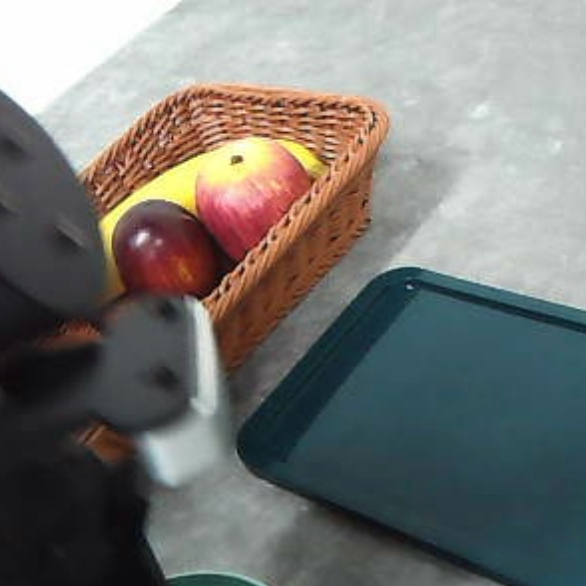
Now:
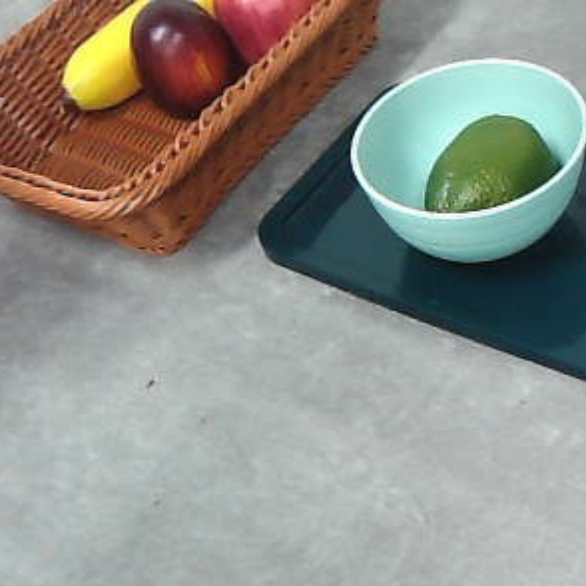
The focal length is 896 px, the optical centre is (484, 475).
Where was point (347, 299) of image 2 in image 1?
[326, 517]
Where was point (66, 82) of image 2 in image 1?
hidden
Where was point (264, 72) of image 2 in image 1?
[239, 280]
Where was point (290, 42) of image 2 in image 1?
[268, 245]
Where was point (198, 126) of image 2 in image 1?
hidden
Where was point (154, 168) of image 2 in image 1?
hidden
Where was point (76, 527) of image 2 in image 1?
out of view
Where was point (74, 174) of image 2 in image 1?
hidden
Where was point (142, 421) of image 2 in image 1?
out of view
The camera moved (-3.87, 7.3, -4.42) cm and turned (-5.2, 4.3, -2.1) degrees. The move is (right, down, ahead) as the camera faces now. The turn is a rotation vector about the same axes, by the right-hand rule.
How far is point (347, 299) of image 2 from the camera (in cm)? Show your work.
Match in image 1: (326, 517)
Lens distortion: small
Corrected for the turn = (326, 517) rotated by (5.2, -4.3, 2.1) degrees = (256, 428)
Shift in y = 428 - 299 = 129 px
Pixels from centre = 428 - 475 = -47 px
Depth = (focal length · move down - pixels from centre · move ahead) / shift = (896 · 7.3 - (-47) · (-4.42)) / 129 = (6540.8 - 207.74) / 129 = 6333.06 / 129 = 49.1 cm
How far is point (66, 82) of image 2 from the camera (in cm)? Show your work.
Match in image 1: hidden, so can't triangulate
Estimated depth ≈ 56.2 cm
